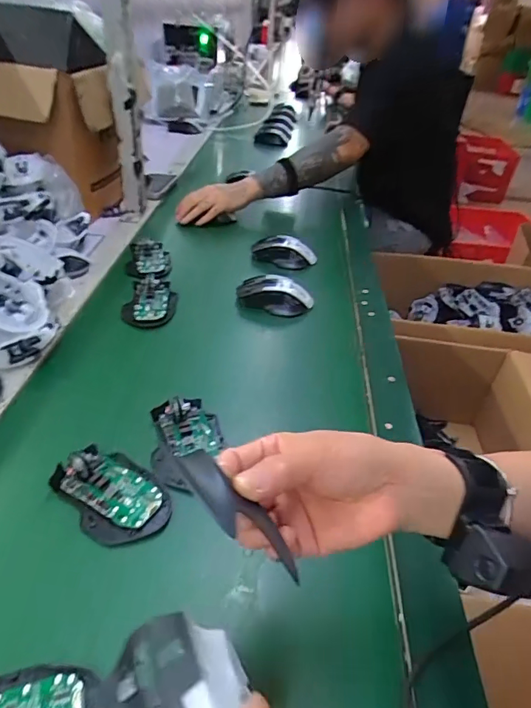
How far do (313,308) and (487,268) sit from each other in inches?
27.88

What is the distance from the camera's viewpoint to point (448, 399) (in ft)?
3.01

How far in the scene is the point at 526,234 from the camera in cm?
165.1

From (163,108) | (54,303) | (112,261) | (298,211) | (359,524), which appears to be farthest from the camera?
(163,108)

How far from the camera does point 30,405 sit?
0.64 metres

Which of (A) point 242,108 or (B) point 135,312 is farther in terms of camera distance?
(A) point 242,108

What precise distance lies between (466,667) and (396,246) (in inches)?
46.90

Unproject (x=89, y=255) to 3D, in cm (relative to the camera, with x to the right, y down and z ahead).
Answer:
(-30.3, -16.8, 80.2)

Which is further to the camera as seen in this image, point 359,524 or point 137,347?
point 137,347

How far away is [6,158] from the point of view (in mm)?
778

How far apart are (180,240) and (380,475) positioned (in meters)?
0.77

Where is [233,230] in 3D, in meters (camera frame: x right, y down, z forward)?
(-0.064, -0.249, 0.940)

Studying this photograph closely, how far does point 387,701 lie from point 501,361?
664mm

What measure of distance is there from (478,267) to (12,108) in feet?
3.42

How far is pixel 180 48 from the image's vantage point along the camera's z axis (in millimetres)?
1869

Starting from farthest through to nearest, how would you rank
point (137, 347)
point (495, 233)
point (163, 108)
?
point (495, 233) > point (163, 108) > point (137, 347)

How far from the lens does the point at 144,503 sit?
0.42 metres

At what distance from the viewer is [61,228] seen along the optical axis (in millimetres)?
761

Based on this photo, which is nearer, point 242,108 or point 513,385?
point 513,385

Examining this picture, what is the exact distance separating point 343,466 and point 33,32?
38.76 inches

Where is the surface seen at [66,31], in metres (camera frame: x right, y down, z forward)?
(-0.340, -0.552, 0.800)

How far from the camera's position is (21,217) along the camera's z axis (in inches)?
27.96

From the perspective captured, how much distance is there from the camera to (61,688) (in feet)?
1.01
